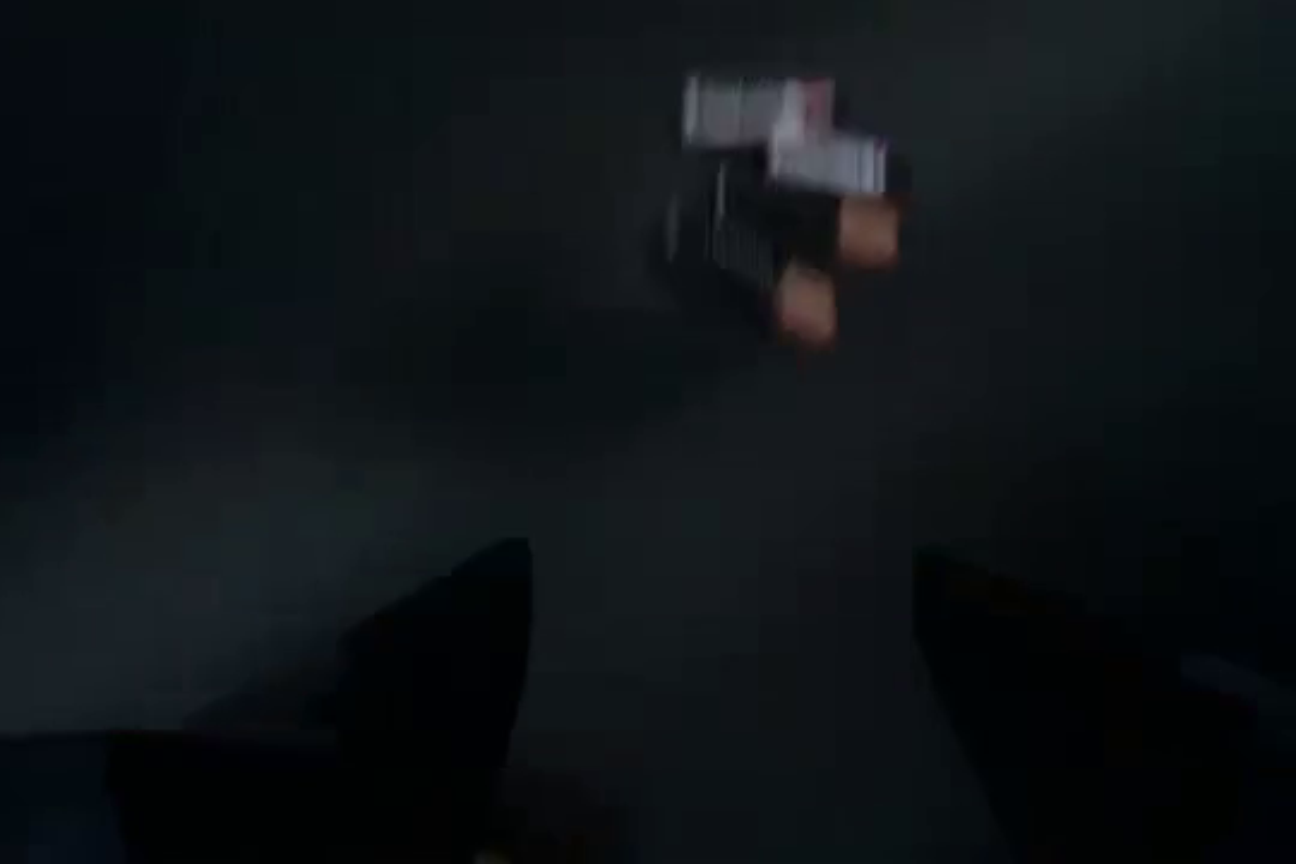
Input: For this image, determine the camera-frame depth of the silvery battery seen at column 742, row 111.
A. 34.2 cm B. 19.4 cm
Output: B.
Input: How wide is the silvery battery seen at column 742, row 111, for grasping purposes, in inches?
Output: 0.6 in
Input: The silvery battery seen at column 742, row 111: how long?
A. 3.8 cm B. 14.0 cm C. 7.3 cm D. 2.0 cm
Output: A.
